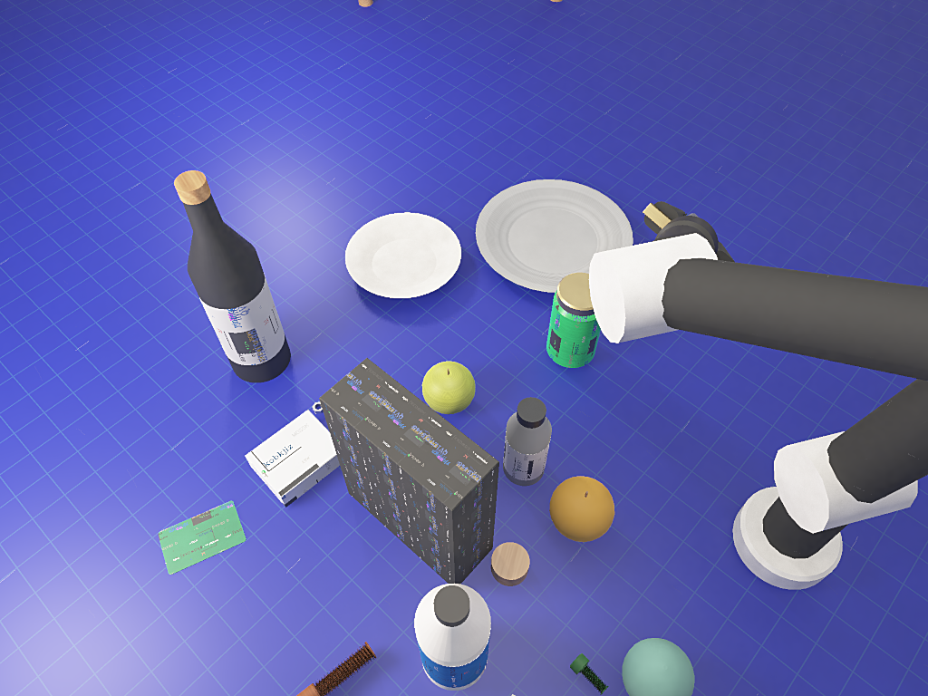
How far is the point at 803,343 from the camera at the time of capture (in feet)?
1.724

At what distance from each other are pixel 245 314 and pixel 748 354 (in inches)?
24.87

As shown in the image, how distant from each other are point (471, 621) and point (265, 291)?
434 millimetres

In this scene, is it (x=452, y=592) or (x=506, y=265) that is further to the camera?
(x=506, y=265)

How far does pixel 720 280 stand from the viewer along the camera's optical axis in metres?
0.565

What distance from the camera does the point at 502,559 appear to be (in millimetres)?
772

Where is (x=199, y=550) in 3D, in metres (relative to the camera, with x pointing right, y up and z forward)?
(-0.290, -0.222, 0.800)

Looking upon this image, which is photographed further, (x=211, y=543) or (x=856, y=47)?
(x=856, y=47)

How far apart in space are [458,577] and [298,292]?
0.467m

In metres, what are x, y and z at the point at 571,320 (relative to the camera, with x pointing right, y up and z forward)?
(0.126, 0.032, 0.857)

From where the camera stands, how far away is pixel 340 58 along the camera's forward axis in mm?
1341

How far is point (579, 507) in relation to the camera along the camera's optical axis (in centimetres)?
76.2

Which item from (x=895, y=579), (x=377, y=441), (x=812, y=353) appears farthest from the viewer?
(x=895, y=579)

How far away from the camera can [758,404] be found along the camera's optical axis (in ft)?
2.976

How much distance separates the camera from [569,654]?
29.01 inches

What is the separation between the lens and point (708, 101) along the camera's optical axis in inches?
49.75

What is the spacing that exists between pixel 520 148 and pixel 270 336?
1.807 ft

